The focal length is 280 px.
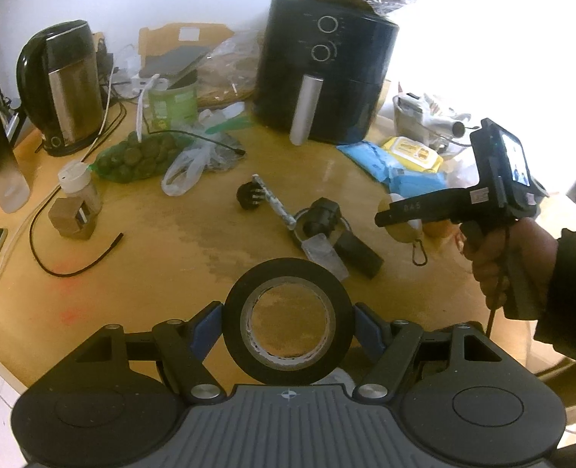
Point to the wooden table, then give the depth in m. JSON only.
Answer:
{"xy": [158, 255], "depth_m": 0.330}

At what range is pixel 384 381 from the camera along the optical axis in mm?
62

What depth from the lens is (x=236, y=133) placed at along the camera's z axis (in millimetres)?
527

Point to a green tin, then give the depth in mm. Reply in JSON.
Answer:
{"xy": [173, 101], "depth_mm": 442}

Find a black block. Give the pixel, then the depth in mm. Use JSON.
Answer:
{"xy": [357, 253], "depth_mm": 358}

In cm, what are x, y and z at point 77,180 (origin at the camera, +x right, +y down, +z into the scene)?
(-27.6, -7.2, 29.2)

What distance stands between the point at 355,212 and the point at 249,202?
0.169 meters

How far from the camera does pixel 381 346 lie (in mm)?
100

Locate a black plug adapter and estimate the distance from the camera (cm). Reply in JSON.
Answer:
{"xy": [249, 195], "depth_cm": 39.1}

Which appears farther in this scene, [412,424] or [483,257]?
[483,257]

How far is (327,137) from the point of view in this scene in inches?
21.46

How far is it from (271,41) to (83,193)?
400 mm

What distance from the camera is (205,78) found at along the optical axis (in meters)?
0.592

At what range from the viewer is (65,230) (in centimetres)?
29.7

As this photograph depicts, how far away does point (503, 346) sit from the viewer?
0.322 metres

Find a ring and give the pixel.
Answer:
(299, 237)

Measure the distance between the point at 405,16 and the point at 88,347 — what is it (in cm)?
87.9

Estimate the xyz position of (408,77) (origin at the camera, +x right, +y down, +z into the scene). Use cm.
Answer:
(34.0, -44.7, 66.3)

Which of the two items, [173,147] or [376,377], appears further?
[173,147]

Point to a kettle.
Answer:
(62, 88)

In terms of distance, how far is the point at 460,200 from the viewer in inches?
8.97

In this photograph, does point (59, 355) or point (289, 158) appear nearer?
point (59, 355)

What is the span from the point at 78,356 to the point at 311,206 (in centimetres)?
35.5
